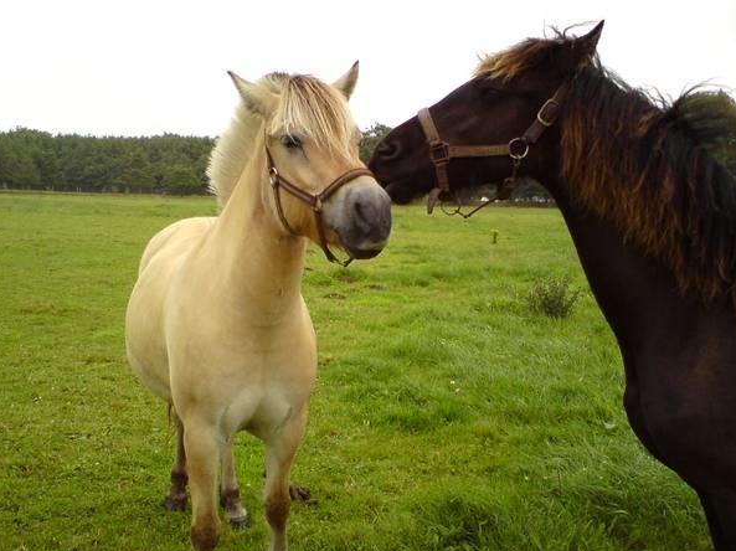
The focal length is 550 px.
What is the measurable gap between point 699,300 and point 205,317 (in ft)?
7.40

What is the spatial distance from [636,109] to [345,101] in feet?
4.08

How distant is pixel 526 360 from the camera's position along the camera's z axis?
279 inches

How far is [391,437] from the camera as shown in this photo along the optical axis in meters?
5.37

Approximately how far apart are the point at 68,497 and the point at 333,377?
3.24 metres

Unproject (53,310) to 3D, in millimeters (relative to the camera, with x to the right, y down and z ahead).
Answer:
(-5986, 674, 10307)

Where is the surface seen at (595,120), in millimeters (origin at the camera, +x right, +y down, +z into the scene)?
(900, -614, 2213)

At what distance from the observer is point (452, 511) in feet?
12.7

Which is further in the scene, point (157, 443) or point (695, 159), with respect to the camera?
point (157, 443)

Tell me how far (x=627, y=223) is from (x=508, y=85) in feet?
2.48

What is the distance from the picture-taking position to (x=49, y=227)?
2398cm

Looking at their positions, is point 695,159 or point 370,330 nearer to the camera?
point 695,159

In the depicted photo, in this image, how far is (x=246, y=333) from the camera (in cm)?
282

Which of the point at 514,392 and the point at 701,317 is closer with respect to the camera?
the point at 701,317

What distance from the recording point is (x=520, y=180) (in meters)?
2.56

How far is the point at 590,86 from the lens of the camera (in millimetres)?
2259

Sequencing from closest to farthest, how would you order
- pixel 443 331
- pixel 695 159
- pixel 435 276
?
1. pixel 695 159
2. pixel 443 331
3. pixel 435 276

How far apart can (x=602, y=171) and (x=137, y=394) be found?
5968 millimetres

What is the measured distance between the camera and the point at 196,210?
35504mm

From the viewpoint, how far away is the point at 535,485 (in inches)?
161

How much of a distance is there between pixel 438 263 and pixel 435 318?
700 centimetres

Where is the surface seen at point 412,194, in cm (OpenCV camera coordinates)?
(21, -38, 257)

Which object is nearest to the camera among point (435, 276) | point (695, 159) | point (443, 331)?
point (695, 159)
